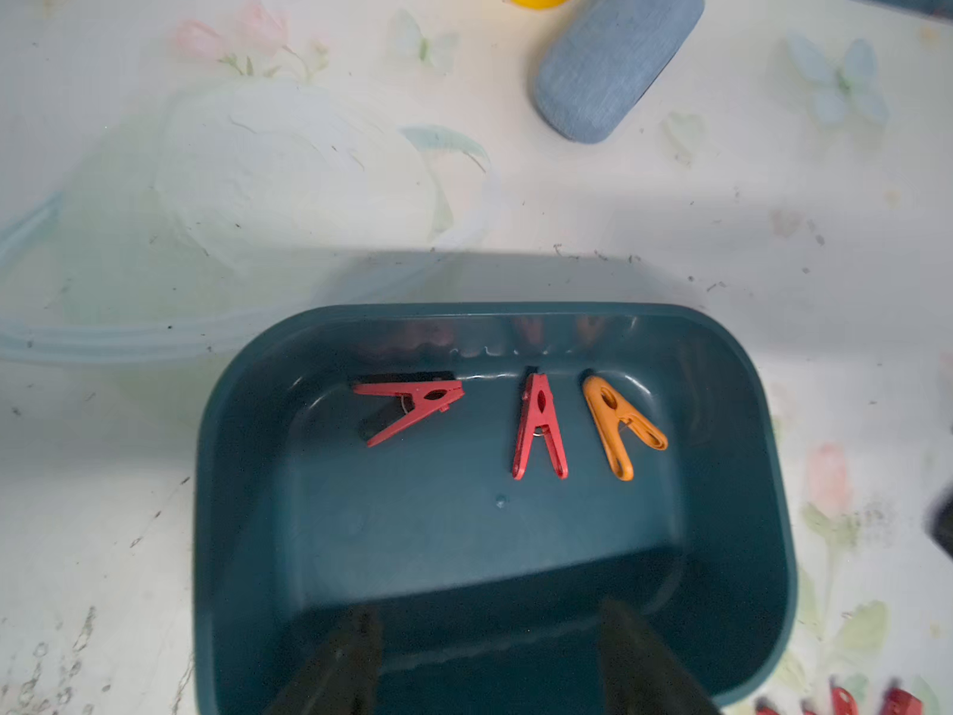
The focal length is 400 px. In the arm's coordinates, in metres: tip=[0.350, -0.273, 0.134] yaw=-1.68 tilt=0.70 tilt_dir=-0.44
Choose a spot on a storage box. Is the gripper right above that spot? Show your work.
Storage box: at (424, 544)
Going straight down, the gripper lands at: (428, 529)
Error right in the picture ≈ -0.002 m
Error up in the picture ≈ -0.007 m
Picture right, in the arm's axes = (cos(yaw), sin(yaw)) = (cos(-1.68), sin(-1.68)) = (-0.109, -0.994)
Picture up, in the arm's axes = (-sin(yaw), cos(yaw)) = (0.994, -0.109)
Move = error right × picture right + error up × picture up = -0.002 × (-0.109, -0.994) + (-0.007) × (0.994, -0.109) = (-0.007, 0.003) m
Target = tip + move = (0.350, -0.273) + (-0.007, 0.003) = (0.343, -0.270) m
Length of the move = √((-0.007)² + 0.003²) = 0.008 m
Lined up (within 0.02 m)? 0.008 < 0.02, so yes
